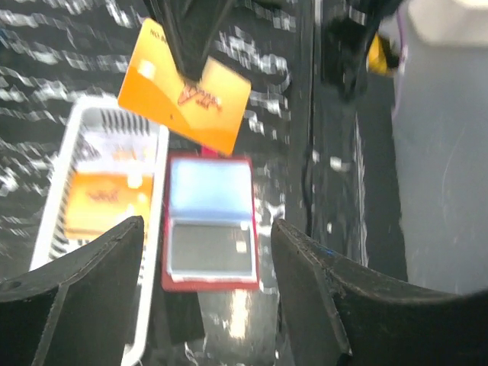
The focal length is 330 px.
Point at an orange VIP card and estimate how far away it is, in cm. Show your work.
Location: (199, 110)
Endpoints: (131, 60), (242, 113)
Size in pixels = √((242 - 131)² + (113 - 60)²) = 123 px
Actual size ≈ 7.9 cm
Depth = focal length · actual size / size in pixels = 330 · 7.9 / 123 = 21.2 cm
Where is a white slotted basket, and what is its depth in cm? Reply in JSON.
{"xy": [98, 114], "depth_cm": 37.7}
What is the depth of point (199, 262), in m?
0.34
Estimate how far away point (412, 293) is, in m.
0.07
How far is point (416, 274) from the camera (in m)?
0.38
